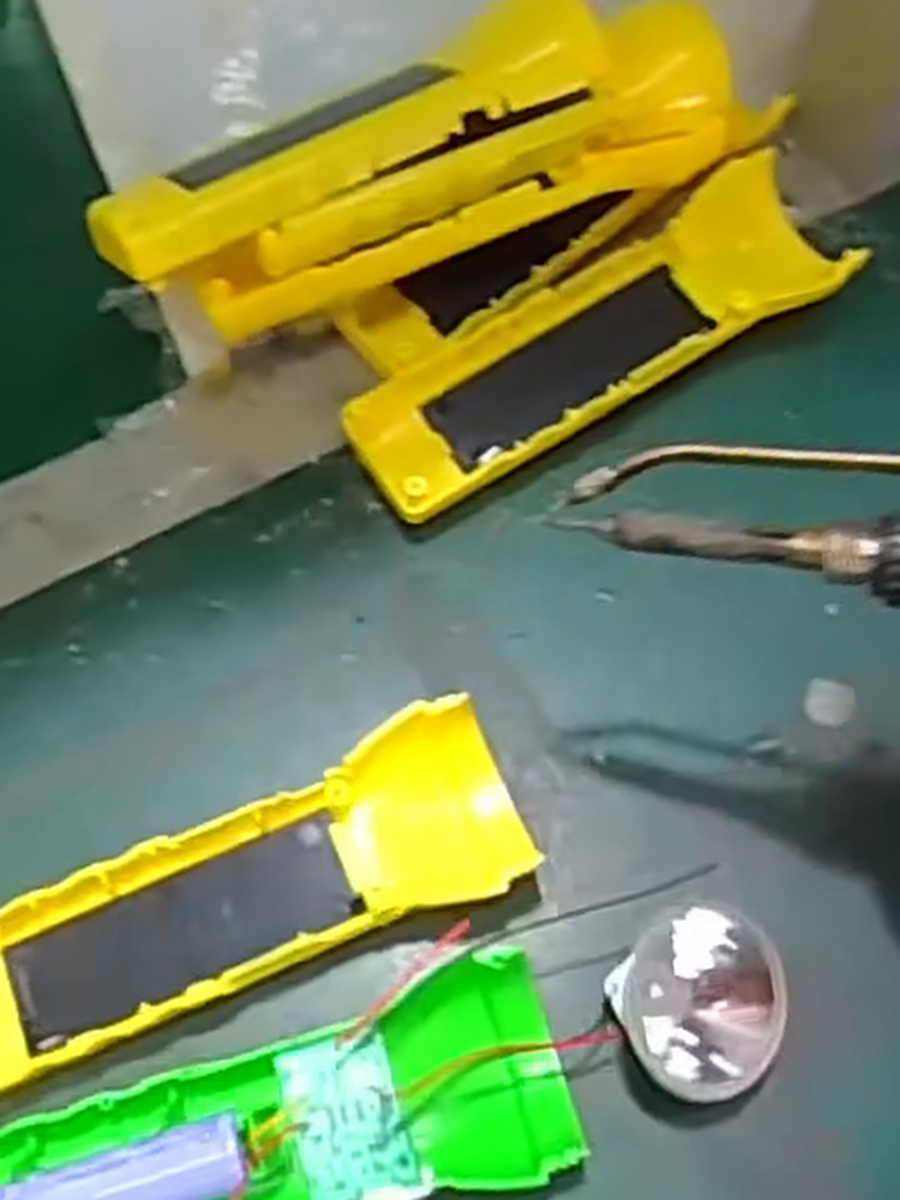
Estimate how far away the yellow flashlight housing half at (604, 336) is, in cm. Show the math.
Edges: (374, 483), (791, 216)
Real size ≈ 15.4 cm
Apparent size = √((791 - 374)² + (483 - 216)²) = 495 px
Focal length ≈ 1320 px
Distance = focal length × real size / apparent size = 1320 × 15.4 / 495 = 41.1 cm
